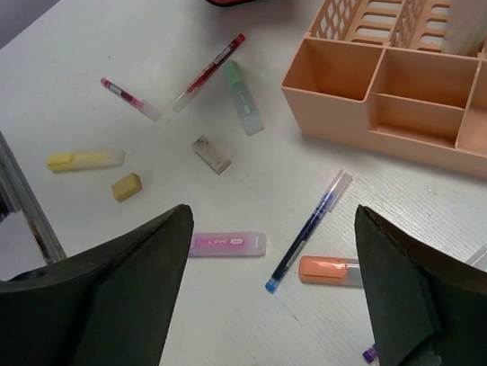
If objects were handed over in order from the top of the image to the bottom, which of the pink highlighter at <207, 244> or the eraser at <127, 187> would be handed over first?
The eraser.
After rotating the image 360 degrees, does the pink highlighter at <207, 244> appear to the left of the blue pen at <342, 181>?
Yes.
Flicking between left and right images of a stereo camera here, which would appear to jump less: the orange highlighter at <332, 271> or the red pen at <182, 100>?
The red pen.
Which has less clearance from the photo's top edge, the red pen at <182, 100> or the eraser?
The red pen.
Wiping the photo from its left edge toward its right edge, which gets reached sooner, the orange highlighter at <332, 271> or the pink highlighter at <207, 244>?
The pink highlighter.
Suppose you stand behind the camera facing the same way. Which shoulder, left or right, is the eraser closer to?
Left.
